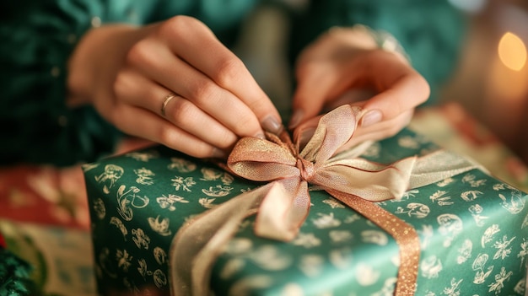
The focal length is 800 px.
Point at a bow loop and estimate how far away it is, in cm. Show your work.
Location: (331, 133)
Edges: (304, 158), (358, 107)
Span in pixels = √((358 − 304)² + (158 − 107)²) = 74 px
True span ≈ 4.2 cm
Distance = focal length × true span ÷ span in pixels = 800 × 4.2 ÷ 74 = 45.4 cm
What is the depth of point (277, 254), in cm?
39.4
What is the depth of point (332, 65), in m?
0.56
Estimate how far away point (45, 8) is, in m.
0.59
